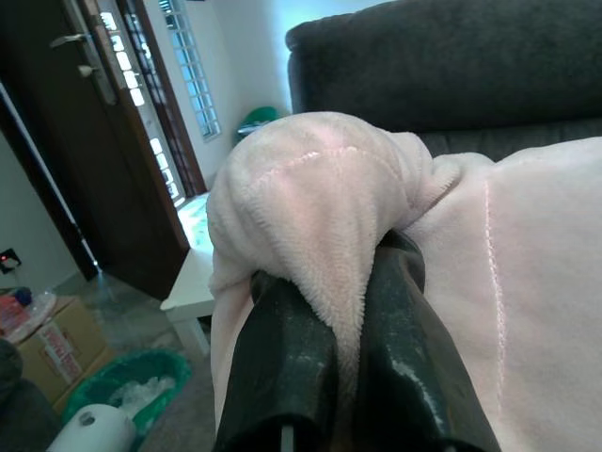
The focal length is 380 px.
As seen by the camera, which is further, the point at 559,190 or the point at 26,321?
the point at 26,321

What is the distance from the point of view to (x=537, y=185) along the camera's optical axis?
0.10 metres

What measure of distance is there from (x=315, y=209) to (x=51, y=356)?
3.567ft

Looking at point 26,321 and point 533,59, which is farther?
point 26,321

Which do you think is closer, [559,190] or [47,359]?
[559,190]

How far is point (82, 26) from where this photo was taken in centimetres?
99.7

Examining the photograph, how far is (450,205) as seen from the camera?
0.11 meters

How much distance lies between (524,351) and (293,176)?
0.07 meters

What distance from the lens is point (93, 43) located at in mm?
1005

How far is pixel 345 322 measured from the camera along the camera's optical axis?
0.193 ft

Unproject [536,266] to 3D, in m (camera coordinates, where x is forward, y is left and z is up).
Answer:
(0.096, -0.059, -0.011)

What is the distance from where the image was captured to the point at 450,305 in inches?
3.84

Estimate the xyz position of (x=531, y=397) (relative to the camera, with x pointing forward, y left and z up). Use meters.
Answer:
(0.085, -0.051, -0.039)

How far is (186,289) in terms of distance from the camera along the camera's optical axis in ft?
3.39

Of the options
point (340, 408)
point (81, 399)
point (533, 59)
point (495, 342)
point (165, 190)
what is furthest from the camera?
point (165, 190)

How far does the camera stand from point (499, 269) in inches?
3.90

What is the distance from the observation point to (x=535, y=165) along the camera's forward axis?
107mm

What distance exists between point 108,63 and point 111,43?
2.07 inches

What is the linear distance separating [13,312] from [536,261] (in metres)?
1.11

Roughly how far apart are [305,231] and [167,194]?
3.962 feet

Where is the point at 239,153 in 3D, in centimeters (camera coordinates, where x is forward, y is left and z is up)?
(7.6, 1.3, 1.4)

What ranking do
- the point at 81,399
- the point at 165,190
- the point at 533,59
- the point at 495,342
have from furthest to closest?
the point at 165,190
the point at 81,399
the point at 533,59
the point at 495,342

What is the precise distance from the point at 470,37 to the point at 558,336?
0.56m
